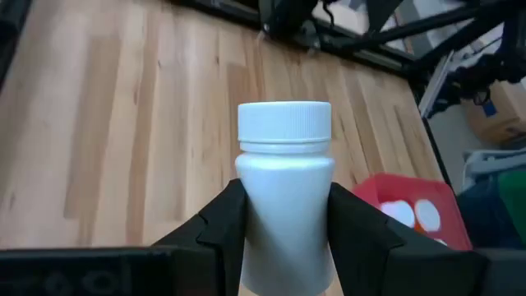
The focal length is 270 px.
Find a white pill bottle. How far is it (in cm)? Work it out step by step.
Location: (284, 193)
Edges: (248, 198), (327, 198)
Apparent size = 327 - 248 = 79 px
Actual size ~ 2.8 cm
Distance from the camera = focal length * actual size / apparent size = 270 * 2.8 / 79 = 9.6 cm
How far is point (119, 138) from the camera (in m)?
0.298
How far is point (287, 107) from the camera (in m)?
0.089
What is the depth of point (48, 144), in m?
0.264
